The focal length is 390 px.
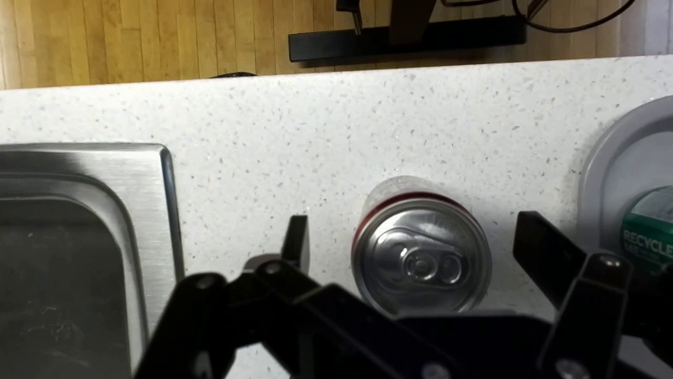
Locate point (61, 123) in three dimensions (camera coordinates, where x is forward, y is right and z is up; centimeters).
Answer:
(27.4, -19.7, 4.7)

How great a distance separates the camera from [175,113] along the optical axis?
26.2cm

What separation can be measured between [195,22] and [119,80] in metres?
0.308

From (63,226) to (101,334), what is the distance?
102 mm

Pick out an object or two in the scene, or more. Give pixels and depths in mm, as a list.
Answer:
- metal sink [167, 211]: 267 mm

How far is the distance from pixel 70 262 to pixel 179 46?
99.8 centimetres

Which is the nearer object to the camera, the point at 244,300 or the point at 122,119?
the point at 244,300

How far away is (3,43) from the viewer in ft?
4.077

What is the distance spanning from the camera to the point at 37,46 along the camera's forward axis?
1.229 m

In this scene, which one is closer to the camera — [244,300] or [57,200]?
[244,300]

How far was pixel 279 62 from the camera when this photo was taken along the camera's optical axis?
1.123 m

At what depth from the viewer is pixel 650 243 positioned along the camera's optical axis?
20.5 cm

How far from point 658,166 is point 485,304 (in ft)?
0.436

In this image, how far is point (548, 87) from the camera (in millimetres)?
234

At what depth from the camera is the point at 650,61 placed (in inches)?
8.94

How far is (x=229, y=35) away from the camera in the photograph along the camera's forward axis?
1135mm

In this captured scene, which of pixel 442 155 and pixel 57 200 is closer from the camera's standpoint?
pixel 442 155

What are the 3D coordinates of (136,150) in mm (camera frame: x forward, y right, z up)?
(264, -138, 27)
